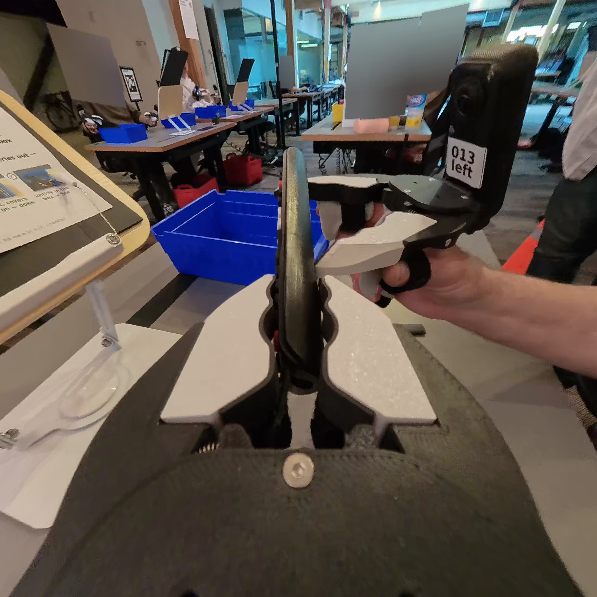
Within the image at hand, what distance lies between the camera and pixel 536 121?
411.6 centimetres

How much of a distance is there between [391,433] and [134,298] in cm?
52.0

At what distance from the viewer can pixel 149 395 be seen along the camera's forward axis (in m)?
0.07

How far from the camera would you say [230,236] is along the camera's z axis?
0.65 metres

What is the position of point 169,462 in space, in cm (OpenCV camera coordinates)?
(-2.8, 3.5, 5.4)

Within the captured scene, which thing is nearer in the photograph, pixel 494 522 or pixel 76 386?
pixel 494 522

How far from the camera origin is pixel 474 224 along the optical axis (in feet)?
0.69

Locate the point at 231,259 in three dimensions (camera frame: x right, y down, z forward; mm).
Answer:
(-115, -67, 431)

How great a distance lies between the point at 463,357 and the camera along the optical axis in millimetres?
336

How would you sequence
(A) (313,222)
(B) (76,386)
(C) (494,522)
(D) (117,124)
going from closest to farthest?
(C) (494,522), (B) (76,386), (A) (313,222), (D) (117,124)

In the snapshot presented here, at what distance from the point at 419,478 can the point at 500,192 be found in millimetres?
227

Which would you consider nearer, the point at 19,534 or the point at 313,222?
the point at 19,534

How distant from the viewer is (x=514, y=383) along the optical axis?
12.02 inches

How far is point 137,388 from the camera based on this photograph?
69 millimetres

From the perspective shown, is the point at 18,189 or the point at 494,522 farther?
the point at 18,189

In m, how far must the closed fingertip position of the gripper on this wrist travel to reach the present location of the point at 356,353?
0.07

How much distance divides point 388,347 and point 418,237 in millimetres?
100

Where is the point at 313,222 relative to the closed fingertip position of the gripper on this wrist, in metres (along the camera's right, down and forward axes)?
(0.031, -0.152, 0.389)

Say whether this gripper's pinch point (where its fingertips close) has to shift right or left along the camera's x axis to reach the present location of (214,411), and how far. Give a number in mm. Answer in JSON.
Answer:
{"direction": "left", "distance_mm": 22}

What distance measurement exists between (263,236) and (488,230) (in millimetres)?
2282

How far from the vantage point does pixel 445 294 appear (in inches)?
8.28

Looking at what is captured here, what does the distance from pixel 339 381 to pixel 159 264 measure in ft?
1.90

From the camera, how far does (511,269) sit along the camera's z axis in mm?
1321

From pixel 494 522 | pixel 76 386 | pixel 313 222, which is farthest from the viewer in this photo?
pixel 313 222

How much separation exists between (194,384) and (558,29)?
7.73 meters

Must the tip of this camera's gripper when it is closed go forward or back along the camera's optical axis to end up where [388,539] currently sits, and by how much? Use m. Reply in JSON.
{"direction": "back", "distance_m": 0.102}

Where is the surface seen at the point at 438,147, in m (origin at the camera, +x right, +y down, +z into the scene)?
(1.049, -1.128, 1.872)
